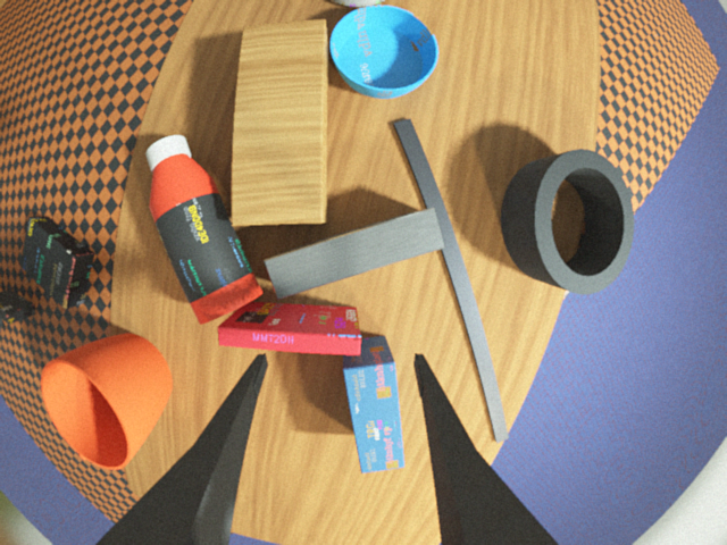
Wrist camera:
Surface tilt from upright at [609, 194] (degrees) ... 0
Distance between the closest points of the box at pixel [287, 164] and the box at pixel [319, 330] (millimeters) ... 55
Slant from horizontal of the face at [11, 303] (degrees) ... 90
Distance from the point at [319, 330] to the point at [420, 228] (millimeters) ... 82
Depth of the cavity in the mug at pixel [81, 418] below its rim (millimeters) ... 76
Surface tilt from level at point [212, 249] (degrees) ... 37
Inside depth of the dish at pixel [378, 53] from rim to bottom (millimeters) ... 24
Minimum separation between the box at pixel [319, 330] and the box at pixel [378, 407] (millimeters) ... 13
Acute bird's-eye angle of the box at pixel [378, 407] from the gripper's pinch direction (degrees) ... 84
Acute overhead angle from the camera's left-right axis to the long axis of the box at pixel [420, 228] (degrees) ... 17
